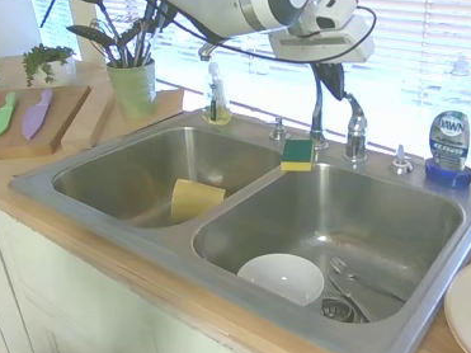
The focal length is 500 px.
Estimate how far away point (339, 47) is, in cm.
83.2
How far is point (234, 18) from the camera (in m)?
0.72
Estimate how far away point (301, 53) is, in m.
0.89
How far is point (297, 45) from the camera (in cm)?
88.2
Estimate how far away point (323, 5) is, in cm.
79.5
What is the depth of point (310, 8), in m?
0.79
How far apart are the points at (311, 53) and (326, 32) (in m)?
0.08
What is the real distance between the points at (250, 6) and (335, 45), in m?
0.19
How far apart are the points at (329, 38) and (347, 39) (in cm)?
3.8
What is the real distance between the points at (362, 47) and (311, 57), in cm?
11.4
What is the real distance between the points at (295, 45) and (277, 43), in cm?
4.0
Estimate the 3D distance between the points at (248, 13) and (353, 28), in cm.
18.2
